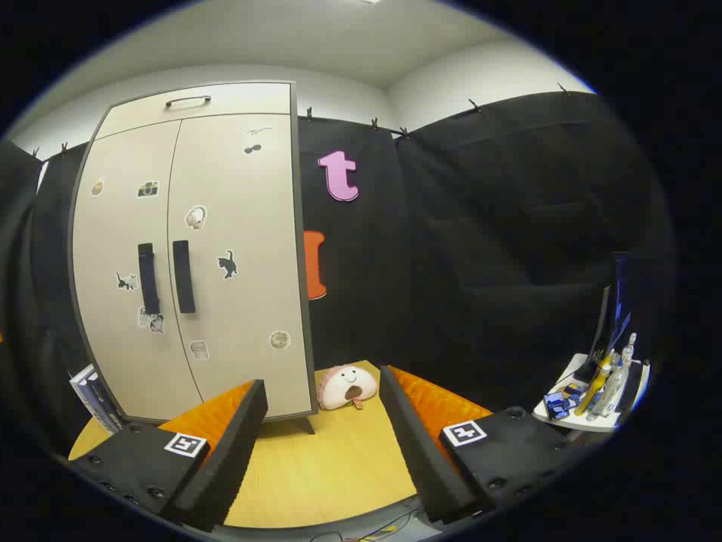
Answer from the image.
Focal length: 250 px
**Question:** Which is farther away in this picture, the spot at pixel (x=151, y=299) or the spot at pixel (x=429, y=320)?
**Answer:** The spot at pixel (x=429, y=320) is deeper.

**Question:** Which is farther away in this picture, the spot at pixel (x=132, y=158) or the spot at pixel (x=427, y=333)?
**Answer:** The spot at pixel (x=427, y=333) is deeper.

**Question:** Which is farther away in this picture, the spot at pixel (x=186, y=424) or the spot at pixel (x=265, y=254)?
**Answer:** The spot at pixel (x=265, y=254) is deeper.

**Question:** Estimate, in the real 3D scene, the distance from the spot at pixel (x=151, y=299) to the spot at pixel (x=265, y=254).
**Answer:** Somewhere around 25.5cm.

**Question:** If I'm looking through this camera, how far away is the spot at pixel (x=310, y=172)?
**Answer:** I'd say 105.9cm.

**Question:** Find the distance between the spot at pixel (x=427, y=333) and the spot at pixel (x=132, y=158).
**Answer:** Around 140.1cm.

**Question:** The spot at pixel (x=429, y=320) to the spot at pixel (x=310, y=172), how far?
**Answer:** About 102.6cm.

